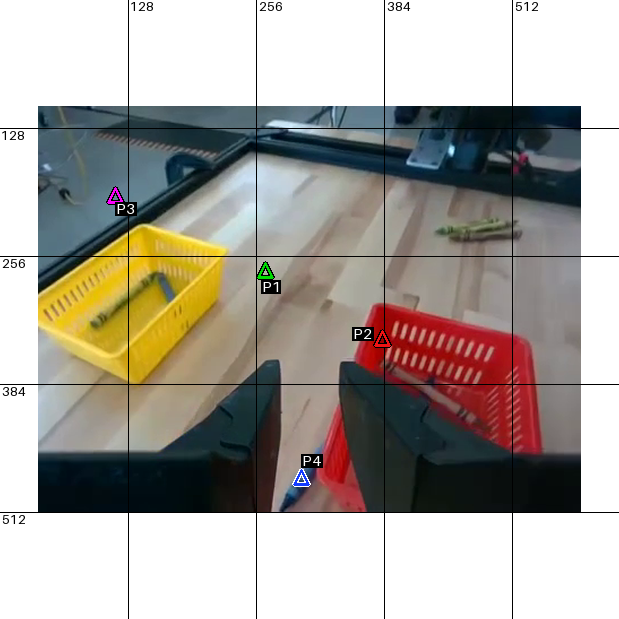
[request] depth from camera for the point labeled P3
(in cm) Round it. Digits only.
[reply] 230
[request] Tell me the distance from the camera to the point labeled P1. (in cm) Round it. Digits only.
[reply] 41
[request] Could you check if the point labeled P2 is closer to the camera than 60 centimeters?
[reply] Yes
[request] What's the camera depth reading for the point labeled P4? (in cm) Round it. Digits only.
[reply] 25
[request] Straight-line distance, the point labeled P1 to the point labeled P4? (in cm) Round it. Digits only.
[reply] 23
